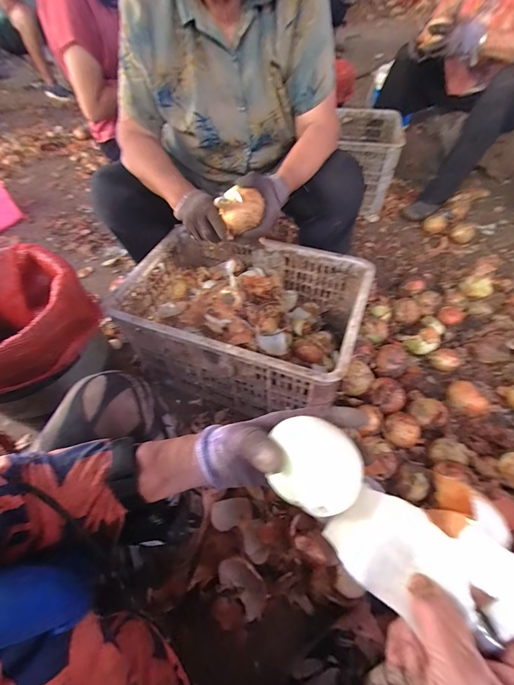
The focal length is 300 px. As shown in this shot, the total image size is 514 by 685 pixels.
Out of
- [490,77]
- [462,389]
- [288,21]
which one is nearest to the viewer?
[288,21]

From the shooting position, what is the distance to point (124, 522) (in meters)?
0.313

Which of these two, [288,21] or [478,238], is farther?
[478,238]

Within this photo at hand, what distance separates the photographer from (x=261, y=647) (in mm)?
542

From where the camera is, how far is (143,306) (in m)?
0.780

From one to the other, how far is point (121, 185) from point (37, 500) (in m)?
0.646

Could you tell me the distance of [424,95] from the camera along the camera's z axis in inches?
52.23

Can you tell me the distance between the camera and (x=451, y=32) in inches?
36.34

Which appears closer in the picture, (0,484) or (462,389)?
(0,484)

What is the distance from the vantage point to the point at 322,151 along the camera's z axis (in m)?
0.656

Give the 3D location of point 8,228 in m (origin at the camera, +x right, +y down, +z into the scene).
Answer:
(-1.062, -0.486, 1.296)

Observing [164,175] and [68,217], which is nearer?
[164,175]

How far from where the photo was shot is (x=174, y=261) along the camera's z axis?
0.879m

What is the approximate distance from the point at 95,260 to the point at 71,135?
1.141m

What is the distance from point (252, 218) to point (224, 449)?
0.443m

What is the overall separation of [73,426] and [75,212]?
1330mm

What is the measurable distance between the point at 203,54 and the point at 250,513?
0.923 meters

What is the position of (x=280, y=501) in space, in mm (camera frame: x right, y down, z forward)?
(47, 315, 602)

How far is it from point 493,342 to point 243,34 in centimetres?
91.9

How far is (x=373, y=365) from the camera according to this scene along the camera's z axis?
0.796 metres

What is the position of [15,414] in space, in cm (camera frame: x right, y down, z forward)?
(-49.5, 14.8, 62.3)

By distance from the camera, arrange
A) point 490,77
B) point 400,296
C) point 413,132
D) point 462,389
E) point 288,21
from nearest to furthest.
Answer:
point 288,21 → point 462,389 → point 400,296 → point 490,77 → point 413,132

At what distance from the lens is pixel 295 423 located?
0.897 feet
